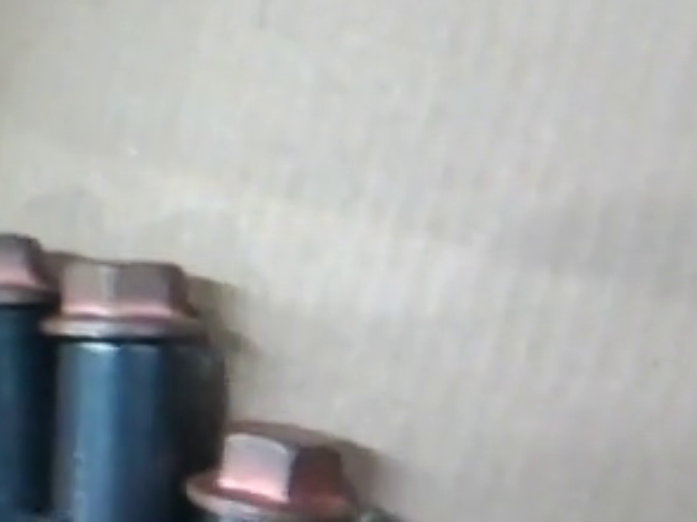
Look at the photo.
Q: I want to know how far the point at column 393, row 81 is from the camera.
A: 0.140m.
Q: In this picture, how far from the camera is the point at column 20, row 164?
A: 0.150m.
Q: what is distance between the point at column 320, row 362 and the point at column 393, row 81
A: 0.035m.
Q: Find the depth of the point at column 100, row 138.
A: 0.148m.
